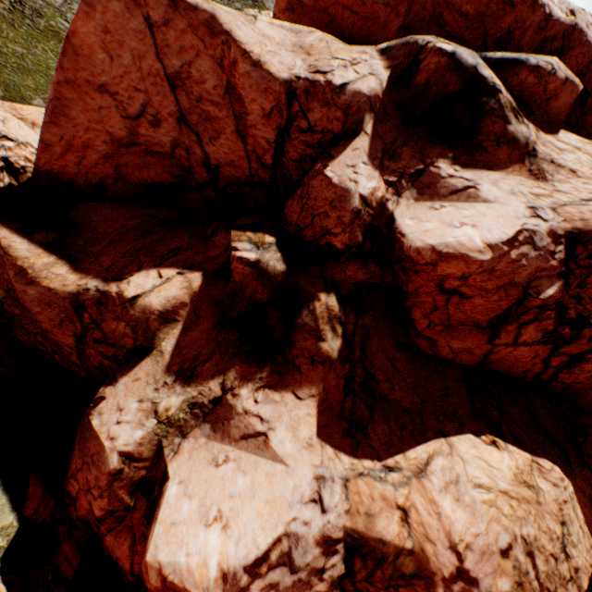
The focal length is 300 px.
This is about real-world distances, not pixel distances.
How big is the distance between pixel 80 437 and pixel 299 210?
1550cm

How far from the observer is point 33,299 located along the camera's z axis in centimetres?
1445

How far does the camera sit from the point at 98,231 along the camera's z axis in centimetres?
1650

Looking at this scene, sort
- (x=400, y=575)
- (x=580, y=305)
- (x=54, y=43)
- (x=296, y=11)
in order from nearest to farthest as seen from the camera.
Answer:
(x=400, y=575) < (x=580, y=305) < (x=296, y=11) < (x=54, y=43)

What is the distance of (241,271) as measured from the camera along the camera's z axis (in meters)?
14.8

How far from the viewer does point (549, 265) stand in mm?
12969

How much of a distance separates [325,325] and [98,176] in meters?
17.5

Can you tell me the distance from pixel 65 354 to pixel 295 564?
607 inches

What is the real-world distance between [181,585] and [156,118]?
881 inches

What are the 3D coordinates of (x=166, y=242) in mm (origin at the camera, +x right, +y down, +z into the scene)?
(-7220, -2976, 16562)

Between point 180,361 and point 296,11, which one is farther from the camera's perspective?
point 296,11

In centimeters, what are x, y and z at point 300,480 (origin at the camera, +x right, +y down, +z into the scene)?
(16, 715, 1148)

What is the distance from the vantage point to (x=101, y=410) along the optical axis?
1312 cm

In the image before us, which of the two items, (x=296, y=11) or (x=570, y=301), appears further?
(x=296, y=11)

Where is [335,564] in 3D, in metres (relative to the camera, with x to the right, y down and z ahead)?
(1.35, 9.25, 10.19)

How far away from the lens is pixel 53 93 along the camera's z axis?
56.5 feet

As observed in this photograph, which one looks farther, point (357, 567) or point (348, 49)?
point (348, 49)

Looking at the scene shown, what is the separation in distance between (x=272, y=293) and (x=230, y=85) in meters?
12.2

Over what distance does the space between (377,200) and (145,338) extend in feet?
44.2

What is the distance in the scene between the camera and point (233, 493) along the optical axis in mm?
11375

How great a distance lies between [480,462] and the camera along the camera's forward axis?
1161 centimetres

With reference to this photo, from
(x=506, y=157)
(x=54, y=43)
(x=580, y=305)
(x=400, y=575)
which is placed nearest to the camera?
(x=400, y=575)

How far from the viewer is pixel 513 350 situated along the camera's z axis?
14281 mm
